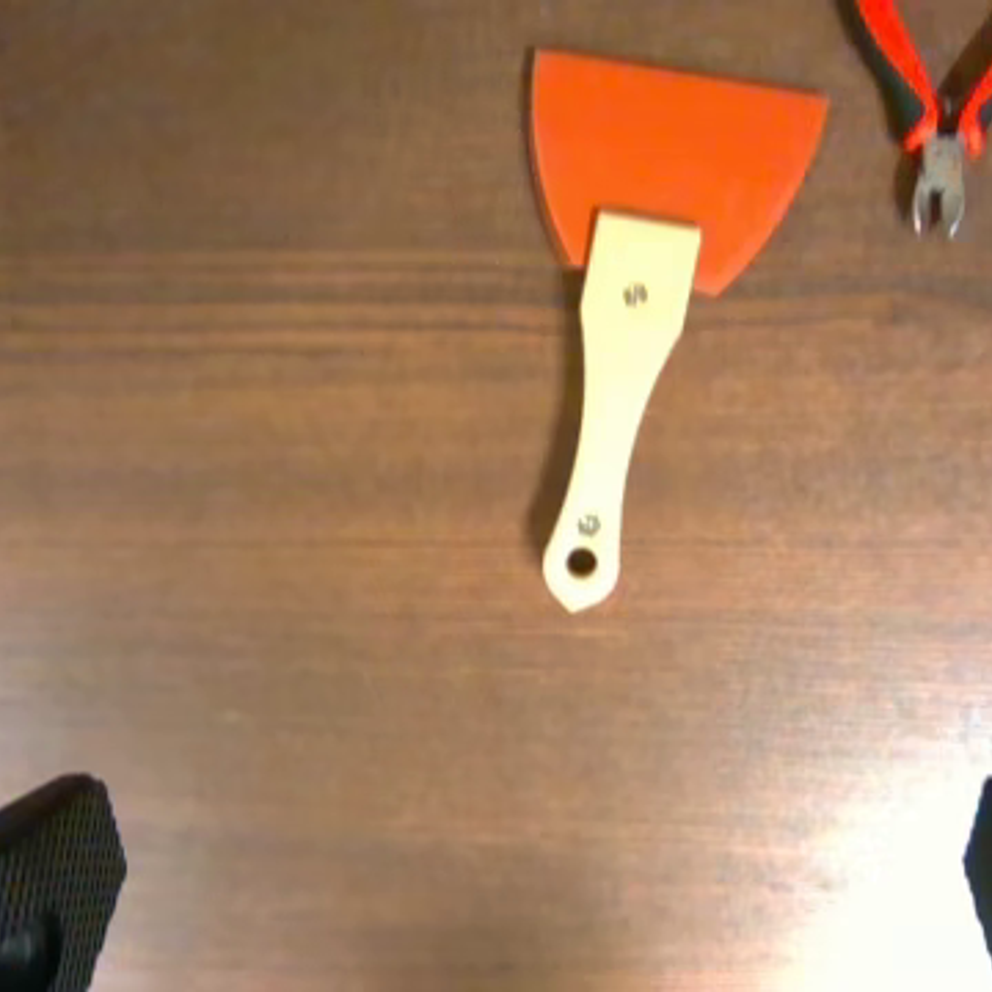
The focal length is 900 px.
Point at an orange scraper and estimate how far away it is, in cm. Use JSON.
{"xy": [670, 150], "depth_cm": 29.5}
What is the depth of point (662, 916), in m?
0.313
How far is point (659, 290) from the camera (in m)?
0.288
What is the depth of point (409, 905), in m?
0.323
